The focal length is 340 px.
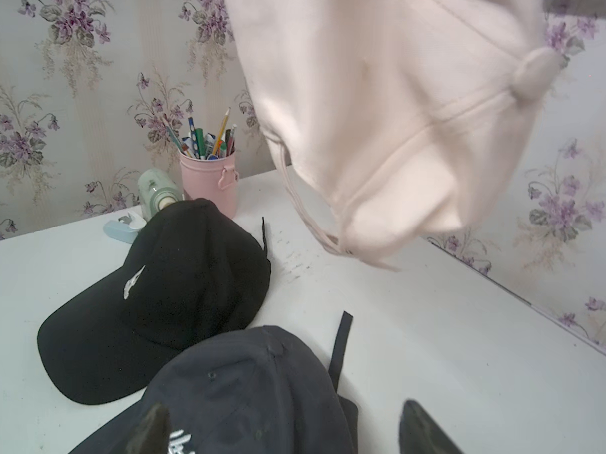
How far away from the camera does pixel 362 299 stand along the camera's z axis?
1.584 feet

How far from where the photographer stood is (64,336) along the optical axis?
0.357m

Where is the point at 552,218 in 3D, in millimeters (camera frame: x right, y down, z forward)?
(354, -11, 509)

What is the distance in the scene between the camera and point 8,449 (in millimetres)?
277

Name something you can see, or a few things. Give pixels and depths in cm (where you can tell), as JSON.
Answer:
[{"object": "navy cap", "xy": [252, 421], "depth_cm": 26.5}, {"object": "thin strap", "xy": [305, 219]}]

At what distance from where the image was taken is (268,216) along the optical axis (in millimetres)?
620

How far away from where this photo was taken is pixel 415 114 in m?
0.162

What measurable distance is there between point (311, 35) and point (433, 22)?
50mm

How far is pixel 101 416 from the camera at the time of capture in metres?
0.310

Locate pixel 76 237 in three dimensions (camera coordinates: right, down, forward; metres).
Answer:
(-0.362, 0.015, 0.509)

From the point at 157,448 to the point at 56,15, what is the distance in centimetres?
60.8

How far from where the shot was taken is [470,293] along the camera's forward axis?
0.525 metres

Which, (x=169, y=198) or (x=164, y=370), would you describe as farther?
(x=169, y=198)

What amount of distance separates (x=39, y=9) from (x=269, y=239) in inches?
18.08

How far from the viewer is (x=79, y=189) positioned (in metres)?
0.588

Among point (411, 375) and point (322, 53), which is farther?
point (411, 375)

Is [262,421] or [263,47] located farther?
[262,421]

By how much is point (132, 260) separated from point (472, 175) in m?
0.388
